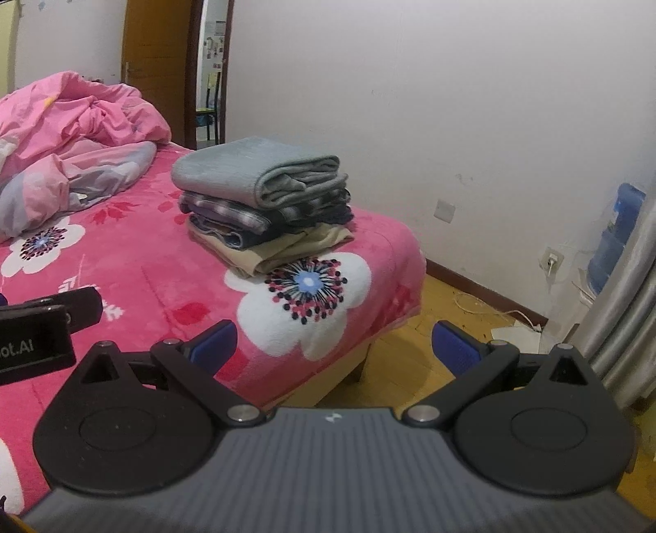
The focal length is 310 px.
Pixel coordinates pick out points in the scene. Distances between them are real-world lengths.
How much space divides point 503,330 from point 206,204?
3.823ft

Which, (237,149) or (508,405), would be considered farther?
(237,149)

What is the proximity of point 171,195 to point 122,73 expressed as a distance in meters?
1.704

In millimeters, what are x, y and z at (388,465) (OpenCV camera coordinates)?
(9, 36, 44)

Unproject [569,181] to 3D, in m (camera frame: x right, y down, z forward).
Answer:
(0.807, -0.254, 0.806)

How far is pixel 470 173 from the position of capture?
1.027 meters

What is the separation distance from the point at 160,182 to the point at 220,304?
0.540 m

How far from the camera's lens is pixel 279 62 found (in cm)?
135.7

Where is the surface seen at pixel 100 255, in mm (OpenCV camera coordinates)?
(-431, 0, 446)

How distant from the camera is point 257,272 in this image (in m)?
0.426

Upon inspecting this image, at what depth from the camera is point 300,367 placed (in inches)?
15.90

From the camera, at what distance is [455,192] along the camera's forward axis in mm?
1092

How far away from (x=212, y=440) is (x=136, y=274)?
46.7 cm

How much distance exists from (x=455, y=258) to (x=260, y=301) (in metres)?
1.000

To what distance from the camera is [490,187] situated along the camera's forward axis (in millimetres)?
1001

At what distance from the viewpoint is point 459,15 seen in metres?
0.787

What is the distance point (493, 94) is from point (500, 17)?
31.0 cm

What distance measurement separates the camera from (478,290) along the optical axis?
121.1 cm

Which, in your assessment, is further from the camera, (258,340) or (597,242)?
(597,242)

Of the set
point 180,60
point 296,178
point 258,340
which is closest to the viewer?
point 258,340

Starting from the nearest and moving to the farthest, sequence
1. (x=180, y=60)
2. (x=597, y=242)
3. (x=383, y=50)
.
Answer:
(x=597, y=242)
(x=383, y=50)
(x=180, y=60)

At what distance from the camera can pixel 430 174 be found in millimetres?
1127
